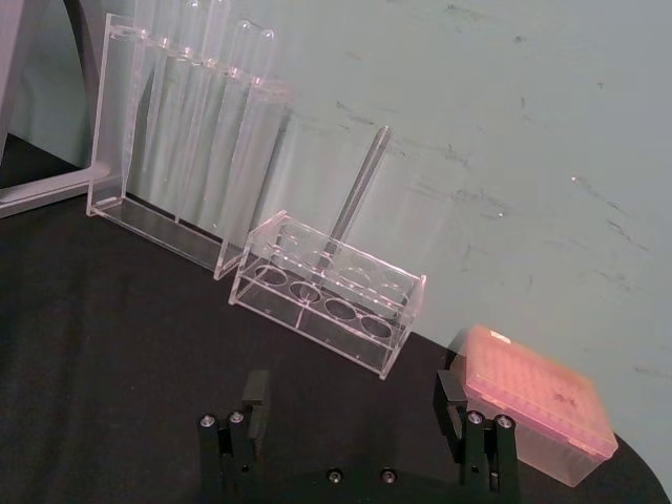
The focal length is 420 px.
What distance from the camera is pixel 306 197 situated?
418 mm

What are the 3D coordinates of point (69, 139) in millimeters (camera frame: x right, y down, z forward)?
(-309, -133, 481)

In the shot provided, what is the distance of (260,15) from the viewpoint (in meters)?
0.368

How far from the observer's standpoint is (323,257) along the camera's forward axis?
42.4cm

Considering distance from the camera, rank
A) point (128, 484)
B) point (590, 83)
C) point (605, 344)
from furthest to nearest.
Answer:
point (605, 344)
point (590, 83)
point (128, 484)

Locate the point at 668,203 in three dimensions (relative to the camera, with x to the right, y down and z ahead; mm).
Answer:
(268, -39, 328)

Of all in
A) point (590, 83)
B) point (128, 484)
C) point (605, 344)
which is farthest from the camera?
point (605, 344)

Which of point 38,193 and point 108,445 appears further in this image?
point 38,193

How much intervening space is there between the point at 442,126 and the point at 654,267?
0.708ft

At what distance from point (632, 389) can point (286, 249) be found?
1.189 feet

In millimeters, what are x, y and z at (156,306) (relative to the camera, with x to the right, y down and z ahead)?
(-143, 44, 335)

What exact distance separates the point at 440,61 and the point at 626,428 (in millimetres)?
395

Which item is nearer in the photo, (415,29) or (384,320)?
(415,29)

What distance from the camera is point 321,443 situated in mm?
284

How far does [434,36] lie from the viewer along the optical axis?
0.333 metres

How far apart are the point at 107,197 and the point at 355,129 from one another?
26.3 centimetres

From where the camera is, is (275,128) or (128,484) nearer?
(128,484)

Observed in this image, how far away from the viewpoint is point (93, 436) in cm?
23.3

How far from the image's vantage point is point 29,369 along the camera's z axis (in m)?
0.252

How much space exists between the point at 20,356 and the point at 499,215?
1.232 ft

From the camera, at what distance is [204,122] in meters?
0.419

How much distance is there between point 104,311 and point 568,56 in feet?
1.320

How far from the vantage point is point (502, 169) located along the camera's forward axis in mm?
354
